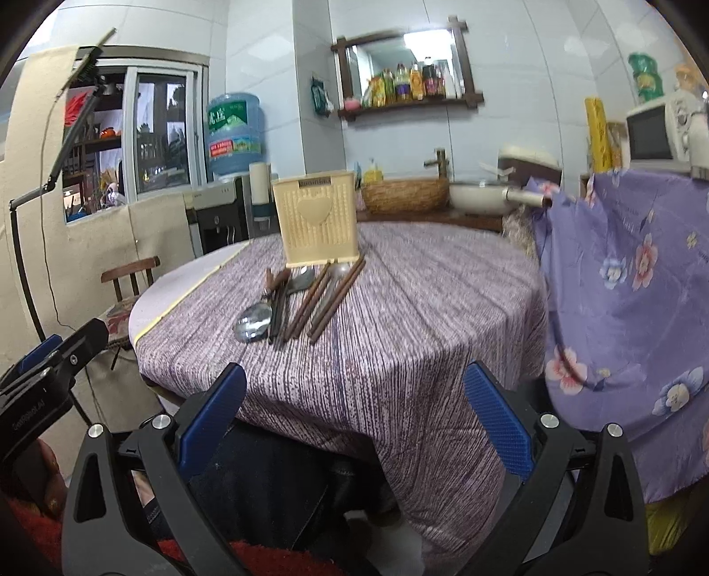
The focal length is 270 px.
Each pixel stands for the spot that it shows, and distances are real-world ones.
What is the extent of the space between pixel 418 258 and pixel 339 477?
1.139ft

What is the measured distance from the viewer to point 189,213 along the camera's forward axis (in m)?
1.094

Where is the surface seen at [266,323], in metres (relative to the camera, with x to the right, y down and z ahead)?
(-0.086, 0.036, 0.254)

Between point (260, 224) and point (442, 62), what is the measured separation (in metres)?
1.193

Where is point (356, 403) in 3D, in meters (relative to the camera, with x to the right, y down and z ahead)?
(0.000, 0.085, 0.184)

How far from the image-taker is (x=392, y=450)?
19.7 cm

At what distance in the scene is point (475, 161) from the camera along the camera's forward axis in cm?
115.2

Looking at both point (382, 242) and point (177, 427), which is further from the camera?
point (382, 242)

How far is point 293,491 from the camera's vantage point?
184mm

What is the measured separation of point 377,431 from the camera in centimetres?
18.5

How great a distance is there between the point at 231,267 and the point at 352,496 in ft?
1.560

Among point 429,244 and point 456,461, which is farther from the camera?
point 429,244

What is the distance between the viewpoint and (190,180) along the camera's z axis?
3.616 feet

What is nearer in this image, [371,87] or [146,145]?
[146,145]

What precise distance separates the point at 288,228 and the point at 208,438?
16.35 inches

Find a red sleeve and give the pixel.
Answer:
[46, 533]

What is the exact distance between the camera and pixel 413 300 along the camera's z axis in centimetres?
29.8

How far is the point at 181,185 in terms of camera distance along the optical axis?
107.1 cm
